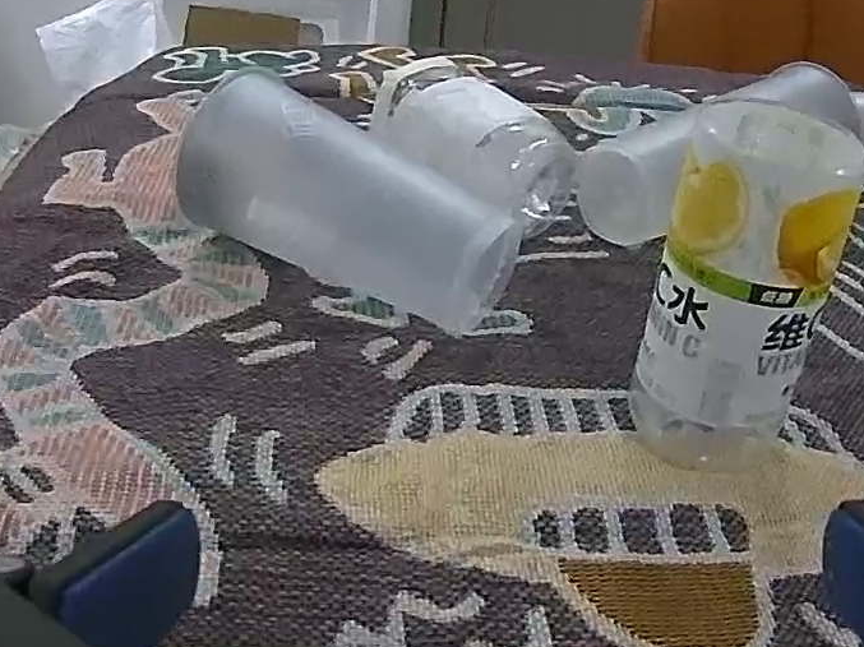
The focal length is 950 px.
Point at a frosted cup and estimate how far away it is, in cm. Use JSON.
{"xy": [272, 170], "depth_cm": 41.2}
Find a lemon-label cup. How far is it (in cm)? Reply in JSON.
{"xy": [768, 186], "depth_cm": 28.9}
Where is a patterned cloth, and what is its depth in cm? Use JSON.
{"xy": [449, 555], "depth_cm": 29.7}
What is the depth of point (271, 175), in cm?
41.2
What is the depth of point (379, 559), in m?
0.29
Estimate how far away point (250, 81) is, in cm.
42.8
